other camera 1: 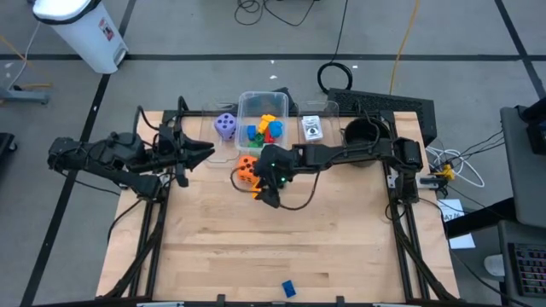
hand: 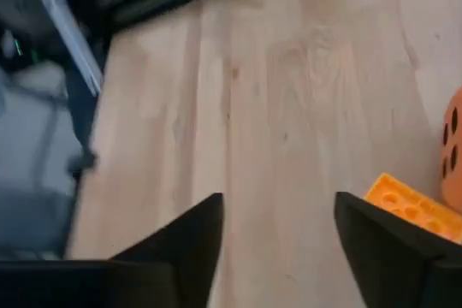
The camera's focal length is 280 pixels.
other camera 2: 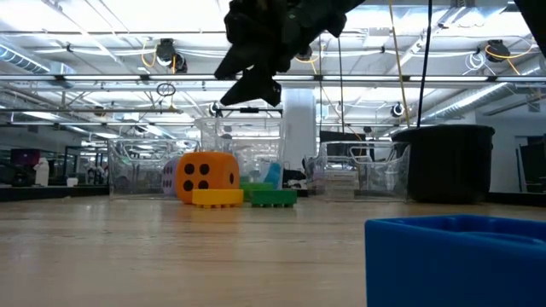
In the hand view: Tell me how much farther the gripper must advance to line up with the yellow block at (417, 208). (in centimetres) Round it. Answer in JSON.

{"result_cm": 8}

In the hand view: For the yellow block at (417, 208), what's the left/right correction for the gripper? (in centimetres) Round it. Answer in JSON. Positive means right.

{"right_cm": 11}

